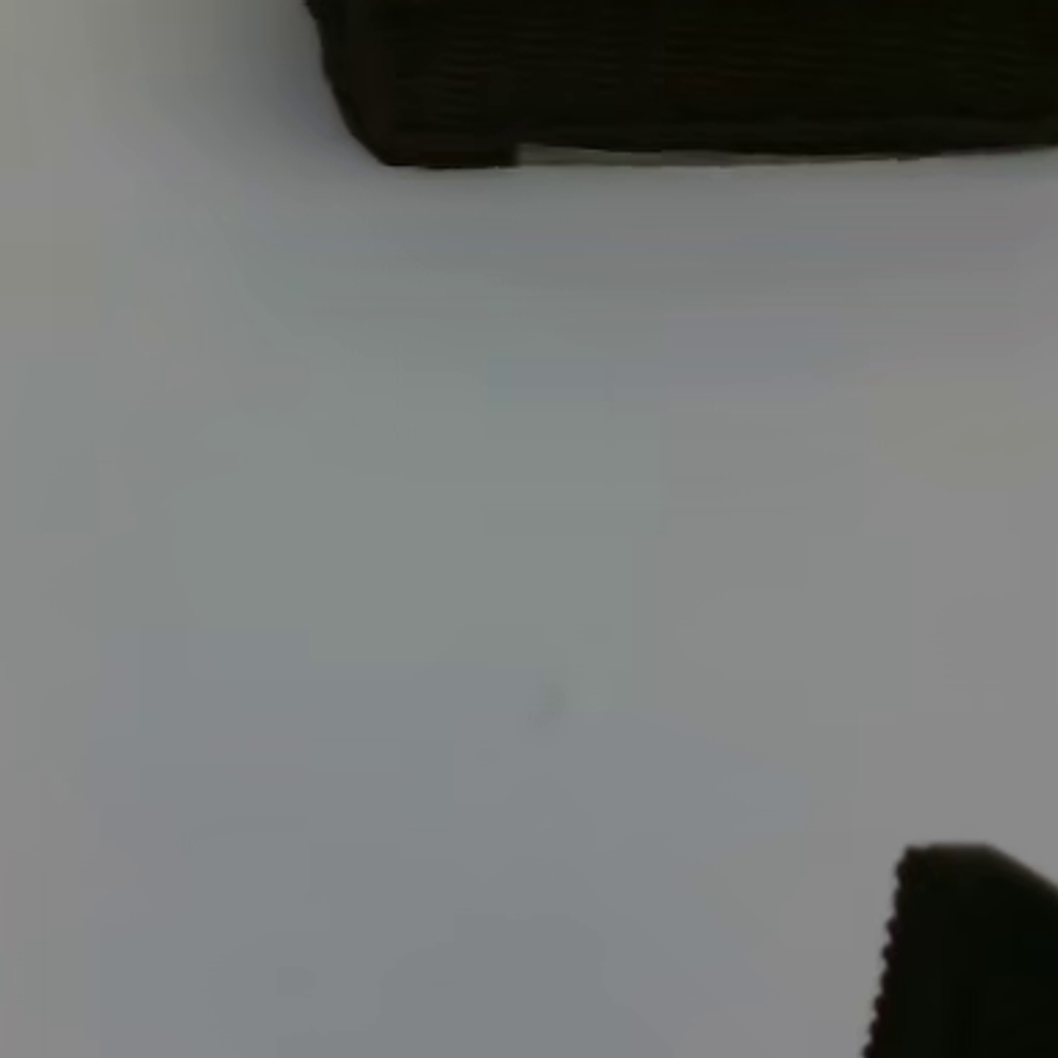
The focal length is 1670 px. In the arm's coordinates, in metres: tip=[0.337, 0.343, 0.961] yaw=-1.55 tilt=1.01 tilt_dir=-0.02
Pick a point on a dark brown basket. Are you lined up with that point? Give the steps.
Dark brown basket: at (488, 34)
Spot straight below the gripper: below the image
Error right in the image ≈ 0.070 m
Error up in the image ≈ 0.339 m
Image right, in the arm's axes = (cos(yaw), sin(yaw)) = (cos(-1.55), sin(-1.55)) = (0.021, -1.000)
Image up, in the arm's axes = (-sin(yaw), cos(yaw)) = (1.000, 0.021)
Move = error right × image right + error up × image up = 0.070 × (0.021, -1.000) + 0.339 × (1.000, 0.021) = (0.340, -0.063) m
Target = tip + move = (0.337, 0.343) + (0.340, -0.063) = (0.677, 0.280) m
Length of the move = √(0.340² + (-0.063)²) = 0.346 m
Lined up (within 0.02 m)? 0.346 ≥ 0.02, so no
